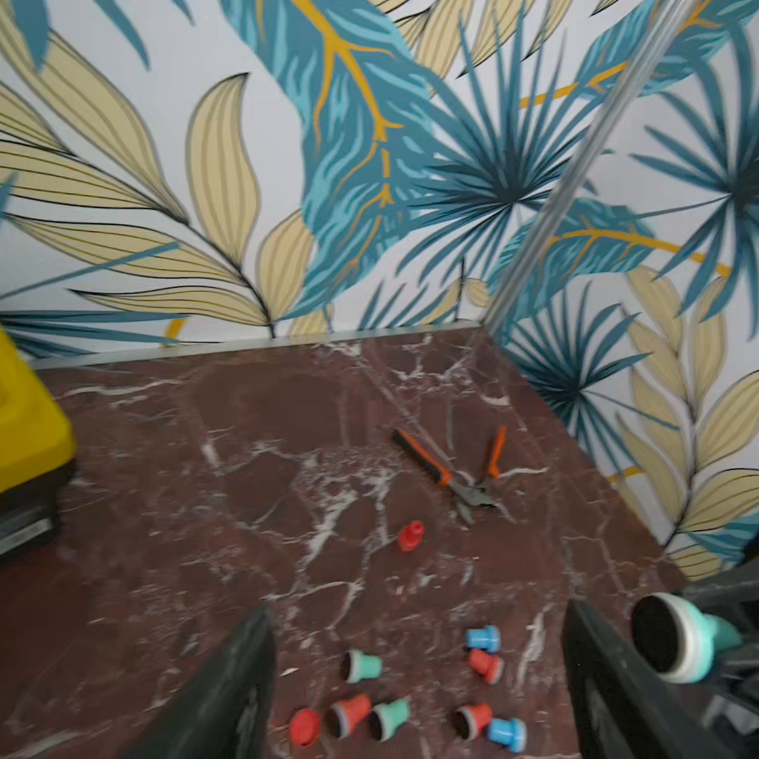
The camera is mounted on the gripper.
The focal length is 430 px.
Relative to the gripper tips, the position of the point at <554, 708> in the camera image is lower.
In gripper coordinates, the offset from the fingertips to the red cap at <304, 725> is 4.1 inches left, 13.8 inches down and 5.8 inches forward.
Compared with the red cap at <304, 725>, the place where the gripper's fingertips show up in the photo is higher.
